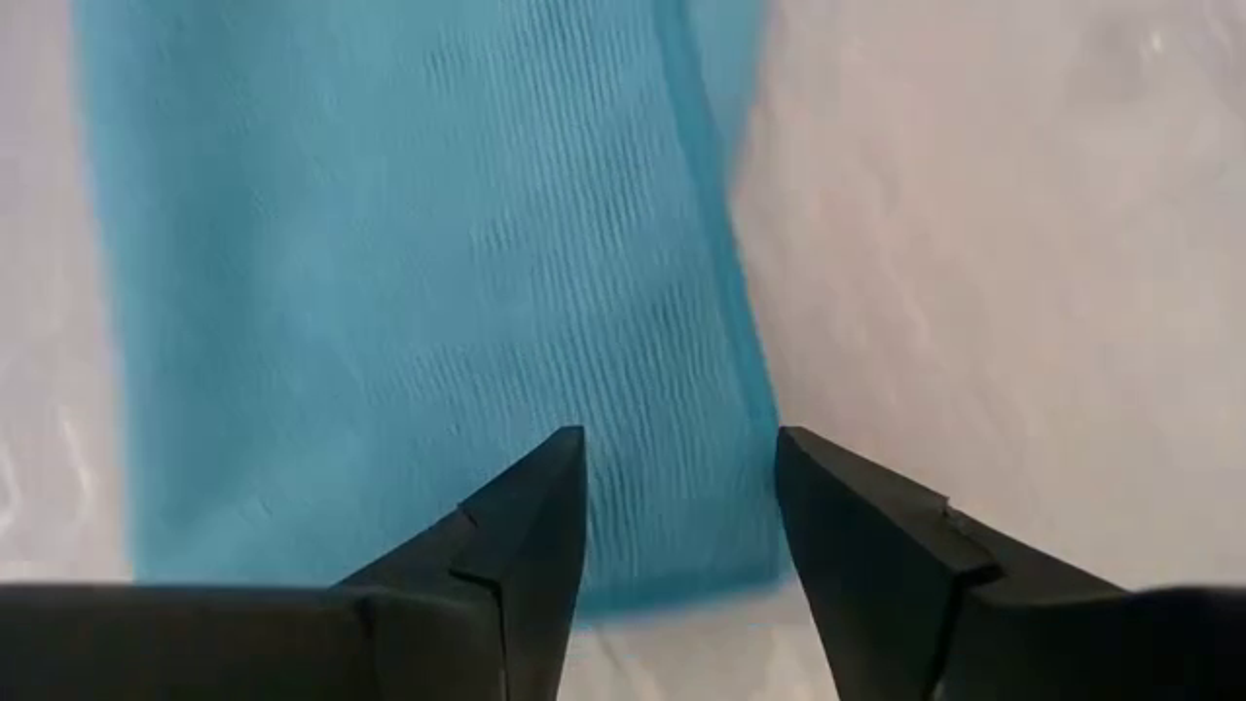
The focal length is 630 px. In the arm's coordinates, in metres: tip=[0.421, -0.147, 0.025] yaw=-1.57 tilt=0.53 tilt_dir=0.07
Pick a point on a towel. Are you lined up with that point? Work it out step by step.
Towel: at (429, 273)
Going straight down, the gripper lands at: (681, 467)
Offset right in the image ≈ -0.057 m
Offset up in the image ≈ 0.044 m
Image right, in the arm's axes = (cos(yaw), sin(yaw)) = (cos(-1.57), sin(-1.57)) = (0.001, -1.000)
Image up, in the arm's axes = (-sin(yaw), cos(yaw)) = (1.000, 0.001)
Move = offset right * image right + offset up * image up = -0.057 * (0.001, -1.000) + 0.044 * (1.000, 0.001) = (0.044, 0.057) m
Goal = tip + move = (0.421, -0.147) + (0.044, 0.057) = (0.465, -0.090) m
Length of the move = sqrt(0.044^2 + 0.057^2) = 0.072 m
Lined up (within 0.02 m)? 0.072 >= 0.02, so no
